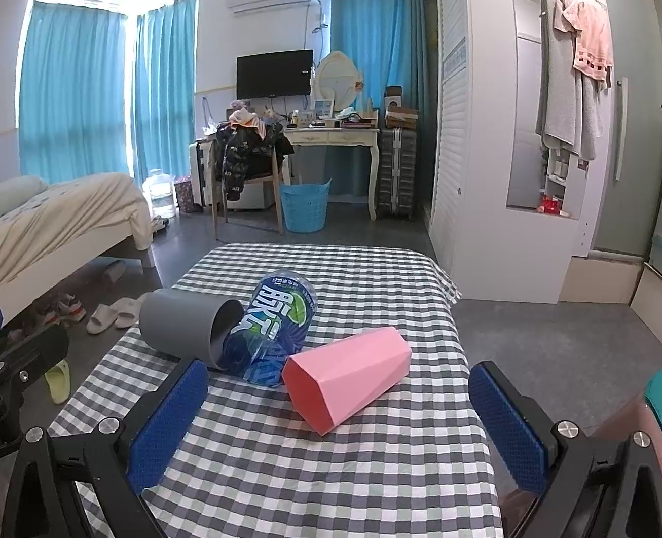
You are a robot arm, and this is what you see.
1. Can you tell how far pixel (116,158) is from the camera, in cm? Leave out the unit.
279.3
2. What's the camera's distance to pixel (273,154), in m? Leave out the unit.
1.849
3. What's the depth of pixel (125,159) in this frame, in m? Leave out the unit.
2.941
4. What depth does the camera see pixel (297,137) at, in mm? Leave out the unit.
2243
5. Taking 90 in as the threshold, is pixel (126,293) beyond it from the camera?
no
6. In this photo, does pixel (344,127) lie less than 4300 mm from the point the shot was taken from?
yes
